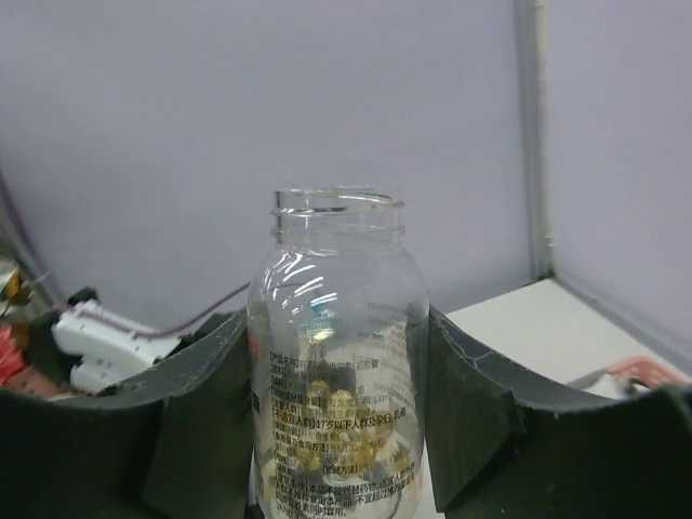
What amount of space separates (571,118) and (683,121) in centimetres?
22.0

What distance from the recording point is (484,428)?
0.07 meters

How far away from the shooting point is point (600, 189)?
76.9 cm

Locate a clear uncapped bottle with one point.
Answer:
(334, 325)

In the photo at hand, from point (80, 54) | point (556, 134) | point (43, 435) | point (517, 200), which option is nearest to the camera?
point (43, 435)

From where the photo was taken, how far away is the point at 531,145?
2.898ft

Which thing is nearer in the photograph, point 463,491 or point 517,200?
point 463,491

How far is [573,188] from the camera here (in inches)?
33.17

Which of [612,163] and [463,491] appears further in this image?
[612,163]

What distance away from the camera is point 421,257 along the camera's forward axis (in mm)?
955

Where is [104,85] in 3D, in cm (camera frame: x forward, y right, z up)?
(69.0, -39.9, 28.9)

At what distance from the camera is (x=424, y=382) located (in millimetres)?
117

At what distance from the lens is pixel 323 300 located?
100mm

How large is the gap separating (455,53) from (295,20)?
0.30 m

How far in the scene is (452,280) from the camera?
0.99 m

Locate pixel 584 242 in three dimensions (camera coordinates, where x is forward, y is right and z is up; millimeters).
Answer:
(864, 492, 38)

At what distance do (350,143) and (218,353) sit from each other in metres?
0.77

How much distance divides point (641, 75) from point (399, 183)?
430 mm
